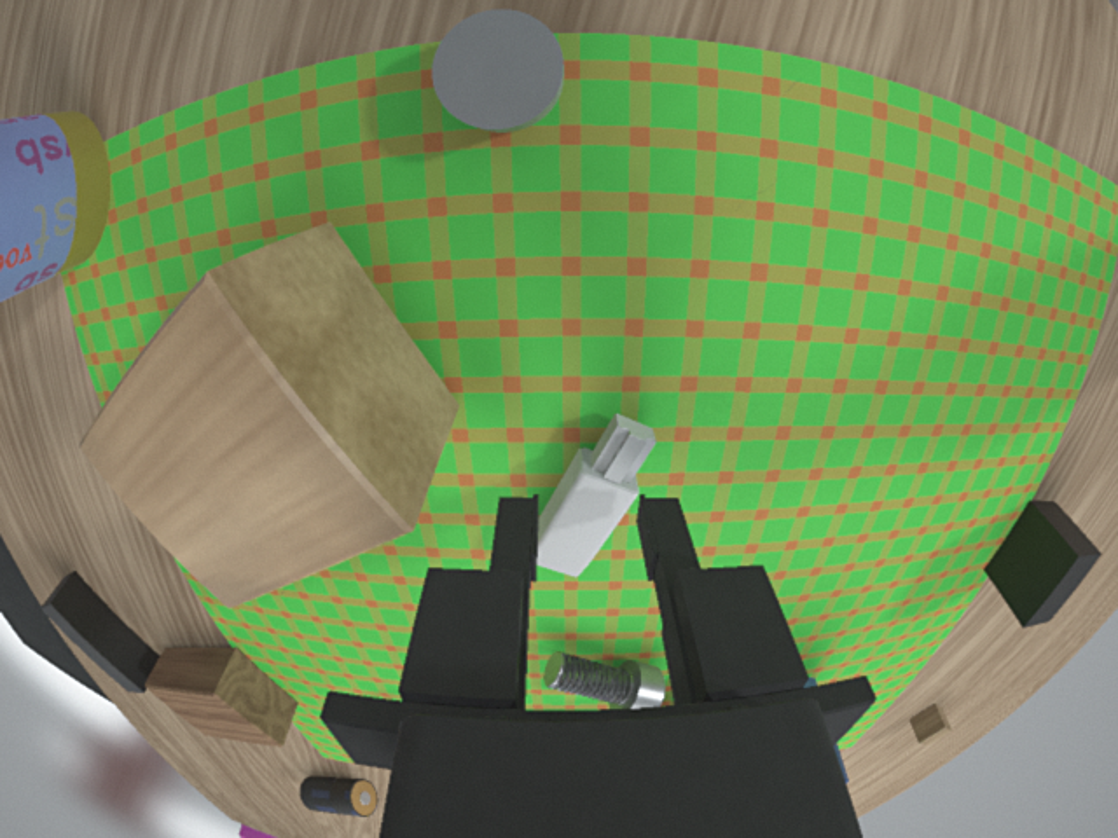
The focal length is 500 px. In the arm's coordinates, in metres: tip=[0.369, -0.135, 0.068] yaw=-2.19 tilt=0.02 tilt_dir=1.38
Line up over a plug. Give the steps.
Plug: at (593, 496)
Spot straight below the gripper: (587, 486)
Error right in the image ~ 0.002 m
Error up in the image ~ -0.003 m
Image right, in the arm's axes = (cos(yaw), sin(yaw)) = (cos(-2.19), sin(-2.19)) = (-0.580, -0.814)
Image up, in the arm's axes = (-sin(yaw), cos(yaw)) = (0.814, -0.580)
Move = error right * image right + error up * image up = 0.002 * (-0.580, -0.814) + (-0.003) * (0.814, -0.580) = (-0.004, 0.000) m
Goal = tip + move = (0.369, -0.135) + (-0.004, 0.000) = (0.365, -0.135) m
Distance to move = sqrt((-0.004)**2 + 0.000**2) = 0.004 m
Lined up already (within 0.02 m)? 0.004 < 0.02, so yes
